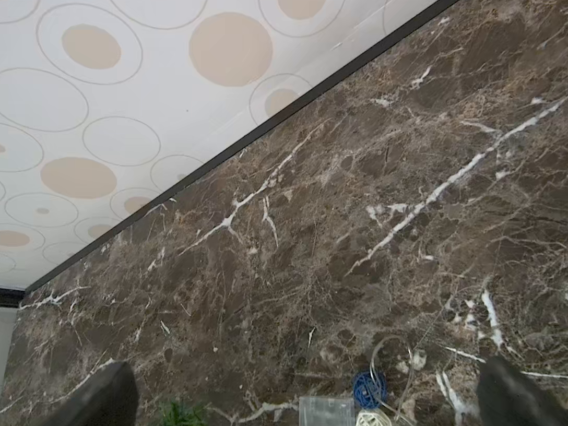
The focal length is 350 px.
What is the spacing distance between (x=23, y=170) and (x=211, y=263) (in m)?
0.327

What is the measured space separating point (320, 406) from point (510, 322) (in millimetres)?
183

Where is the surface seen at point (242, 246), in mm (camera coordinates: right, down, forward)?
(-52, 39, 467)

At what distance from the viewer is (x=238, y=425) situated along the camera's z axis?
39.9 cm

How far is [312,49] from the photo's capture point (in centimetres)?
45.1

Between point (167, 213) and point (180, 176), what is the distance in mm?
71

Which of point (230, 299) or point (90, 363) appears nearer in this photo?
point (230, 299)

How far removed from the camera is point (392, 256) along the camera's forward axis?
1.124ft

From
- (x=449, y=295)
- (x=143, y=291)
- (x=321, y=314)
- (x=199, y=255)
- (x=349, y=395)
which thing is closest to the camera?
(x=449, y=295)

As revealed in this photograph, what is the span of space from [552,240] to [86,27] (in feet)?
1.616

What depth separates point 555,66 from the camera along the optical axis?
0.293 meters

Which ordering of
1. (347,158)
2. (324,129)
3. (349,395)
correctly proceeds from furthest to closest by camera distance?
(324,129), (347,158), (349,395)

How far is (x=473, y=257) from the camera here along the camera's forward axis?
0.298 meters

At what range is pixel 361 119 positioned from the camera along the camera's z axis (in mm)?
406

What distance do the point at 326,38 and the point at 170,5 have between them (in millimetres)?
190

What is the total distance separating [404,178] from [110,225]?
58.6 centimetres

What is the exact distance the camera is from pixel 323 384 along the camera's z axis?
35.3 cm

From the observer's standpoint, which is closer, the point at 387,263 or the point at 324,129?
the point at 387,263

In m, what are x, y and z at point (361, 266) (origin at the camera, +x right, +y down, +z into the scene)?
(0.081, 0.050, 0.360)

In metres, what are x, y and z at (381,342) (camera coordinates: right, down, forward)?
(0.091, 0.110, 0.329)

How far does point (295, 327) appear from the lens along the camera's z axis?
0.388 metres

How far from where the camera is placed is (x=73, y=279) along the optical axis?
27.63 inches

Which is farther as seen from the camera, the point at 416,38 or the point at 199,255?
the point at 199,255
